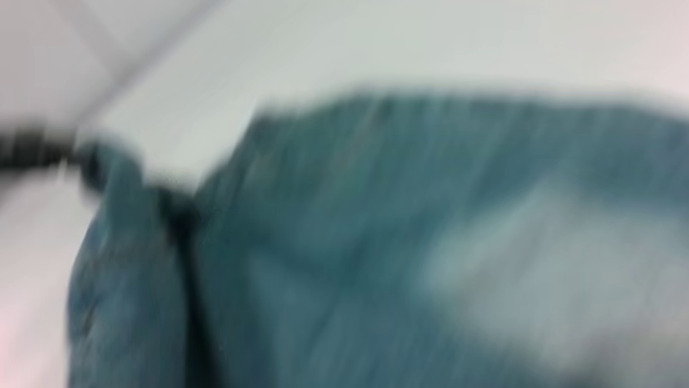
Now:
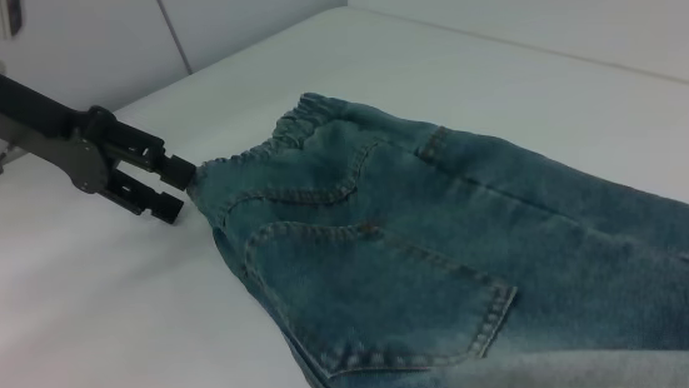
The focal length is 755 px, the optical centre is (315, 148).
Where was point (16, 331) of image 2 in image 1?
out of view
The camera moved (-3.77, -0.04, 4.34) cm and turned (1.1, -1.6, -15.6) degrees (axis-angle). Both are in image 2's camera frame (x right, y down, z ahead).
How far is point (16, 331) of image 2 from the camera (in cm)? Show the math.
Same point in image 1: out of view, so can't triangulate
Depth ≈ 52.1 cm
